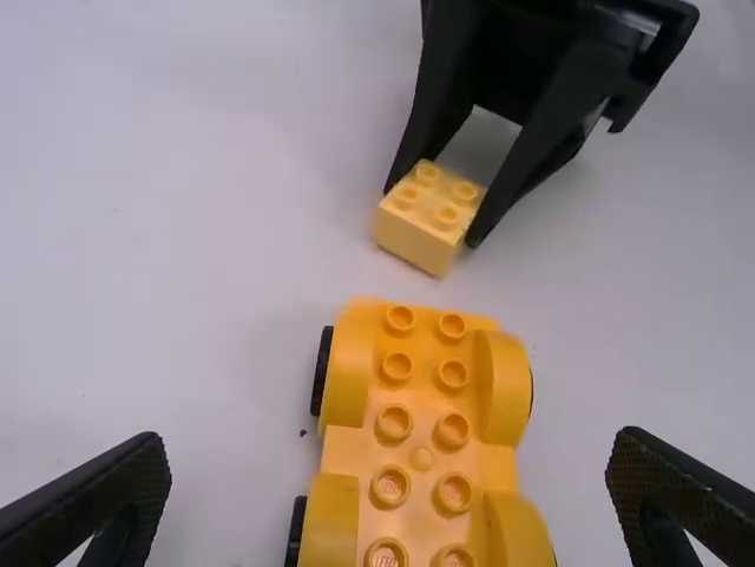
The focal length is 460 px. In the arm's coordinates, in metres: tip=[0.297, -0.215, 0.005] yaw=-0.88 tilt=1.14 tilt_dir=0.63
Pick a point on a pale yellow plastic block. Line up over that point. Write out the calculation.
Pale yellow plastic block: pixel (422, 219)
Where the gripper would land: (379, 485)
Error right in the picture ≈ 0.016 m
Error up in the picture ≈ 0.095 m
Picture right, in the arm's axes = (cos(yaw), sin(yaw)) = (cos(-0.88), sin(-0.88)) = (0.637, -0.771)
Picture up, in the arm's axes = (-sin(yaw), cos(yaw)) = (0.771, 0.637)
Move = error right × picture right + error up × picture up = 0.016 × (0.637, -0.771) + 0.095 × (0.771, 0.637) = (0.083, 0.048) m
Goal = tip + move = (0.297, -0.215) + (0.083, 0.048) = (0.380, -0.167) m
Distance to move = √(0.083² + 0.048²) = 0.096 m
Lined up already (within 0.02 m)? 0.096 ≥ 0.02, so no
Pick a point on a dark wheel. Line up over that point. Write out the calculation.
Dark wheel: pixel (326, 339)
Where the gripper would land: (379, 485)
Error right in the picture ≈ -0.016 m
Error up in the picture ≈ 0.039 m
Picture right, in the arm's axes = (cos(yaw), sin(yaw)) = (cos(-0.88), sin(-0.88)) = (0.637, -0.771)
Picture up, in the arm's axes = (-sin(yaw), cos(yaw)) = (0.771, 0.637)
Move = error right × picture right + error up × picture up = -0.016 × (0.637, -0.771) + 0.039 × (0.771, 0.637) = (0.020, 0.037) m
Goal = tip + move = (0.297, -0.215) + (0.020, 0.037) = (0.317, -0.178) m
Distance to move = √(0.020² + 0.037²) = 0.042 m
Lined up already (within 0.02 m)? 0.042 ≥ 0.02, so no
